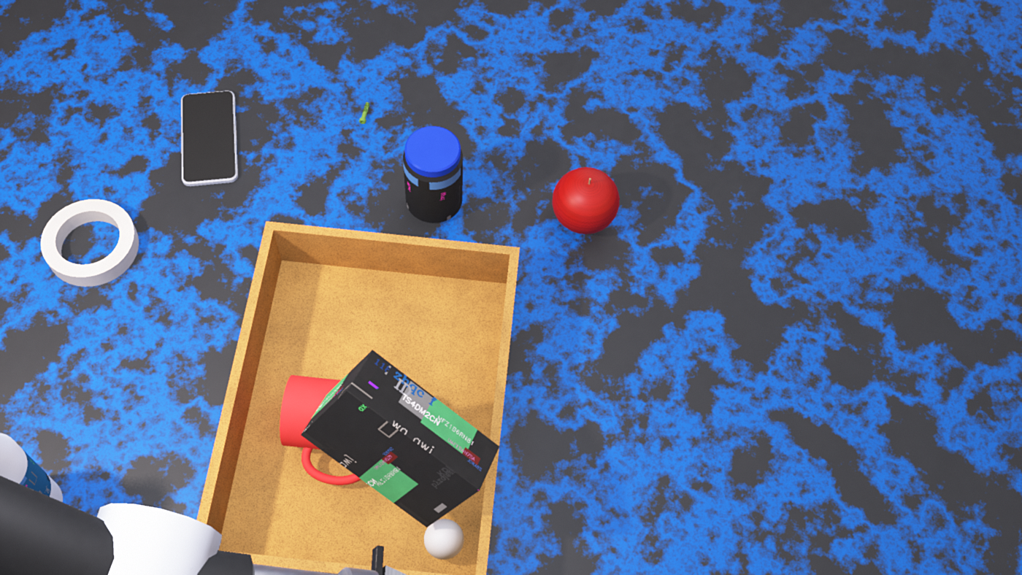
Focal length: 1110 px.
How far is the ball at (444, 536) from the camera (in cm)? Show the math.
Actual size: about 4.1 cm
Endpoints: (444, 519), (444, 559)
Size in pixels = 559 - 519 = 40 px
Depth = focal length * actual size / size in pixels = 1110 * 4.1 / 40 = 113.8 cm
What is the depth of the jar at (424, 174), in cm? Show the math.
Actual size: about 6.9 cm
Endpoints: (404, 174), (462, 174)
Size in pixels = 462 - 404 = 58 px
Depth = focal length * actual size / size in pixels = 1110 * 6.9 / 58 = 132.1 cm
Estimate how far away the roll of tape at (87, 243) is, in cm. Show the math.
Actual size: about 10.8 cm
Endpoints: (48, 263), (131, 222)
Size in pixels = sqrt((131 - 48)^2 + (263 - 222)^2) = 93 px
Depth = focal length * actual size / size in pixels = 1110 * 10.8 / 93 = 128.9 cm
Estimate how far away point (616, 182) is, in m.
1.447
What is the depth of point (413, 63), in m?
1.524
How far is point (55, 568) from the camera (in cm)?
72.5
